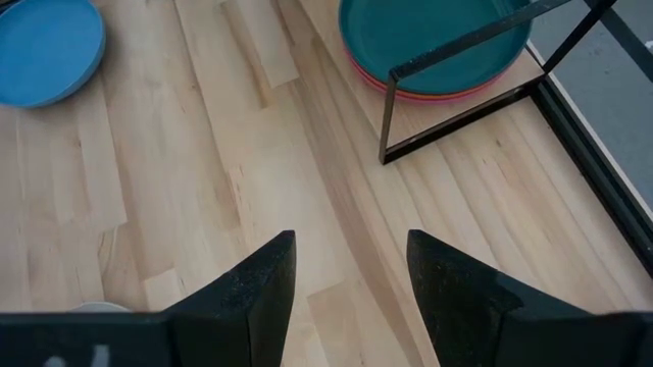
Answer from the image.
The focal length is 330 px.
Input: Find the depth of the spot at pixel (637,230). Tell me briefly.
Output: Maybe 337 mm.
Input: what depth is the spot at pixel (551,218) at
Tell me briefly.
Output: Around 362 mm.
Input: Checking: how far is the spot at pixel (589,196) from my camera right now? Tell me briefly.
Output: Looks like 364 mm.
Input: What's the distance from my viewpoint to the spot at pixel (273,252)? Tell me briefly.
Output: I'd estimate 88 mm.
